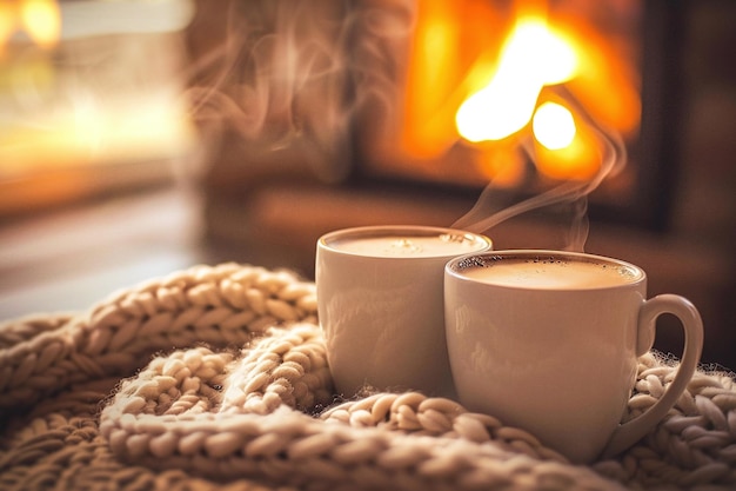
**the white ceramic mug at <560, 345> how wide
Report lengths in cm.**
About 11.0 cm, judging by the image.

**How far does the mug rim at <541, 253> extend at its longest, in cm?**
Somewhere around 9.2 cm.

**If I'm looking through this camera, how far away is the mug handle, in cm?**
The camera is 52.4 cm from the mug handle.

**Give the 3D distance separating the mug rim at <541, 253> and the white ceramic mug at <560, 345>. Report lengths in cm.**
Roughly 8.5 cm in a straight line.

